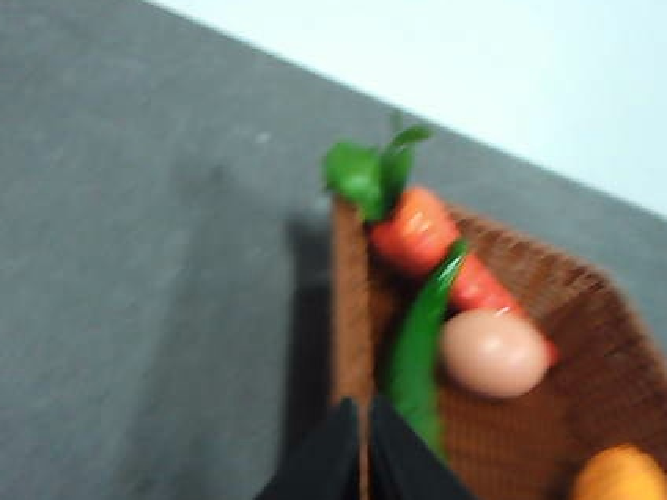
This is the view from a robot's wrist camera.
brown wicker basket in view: Yes.
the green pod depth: 35 cm.
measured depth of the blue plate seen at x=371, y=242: Blue plate not found.
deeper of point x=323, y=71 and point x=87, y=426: Point x=323, y=71.
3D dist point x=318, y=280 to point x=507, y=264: 12 cm.
